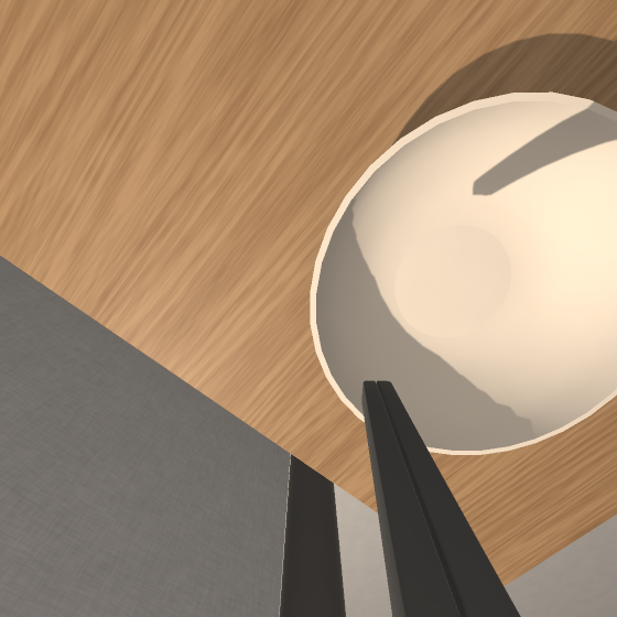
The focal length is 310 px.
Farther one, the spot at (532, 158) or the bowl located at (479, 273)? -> The bowl located at (479, 273).
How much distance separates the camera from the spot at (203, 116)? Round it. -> 0.17 m.
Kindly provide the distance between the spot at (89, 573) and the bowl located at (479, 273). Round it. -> 0.53 m.
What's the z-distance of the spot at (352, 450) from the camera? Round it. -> 0.24 m.
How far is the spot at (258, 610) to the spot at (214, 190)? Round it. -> 0.60 m.
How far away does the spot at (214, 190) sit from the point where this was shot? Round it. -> 0.18 m.
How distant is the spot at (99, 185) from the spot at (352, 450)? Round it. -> 0.24 m.
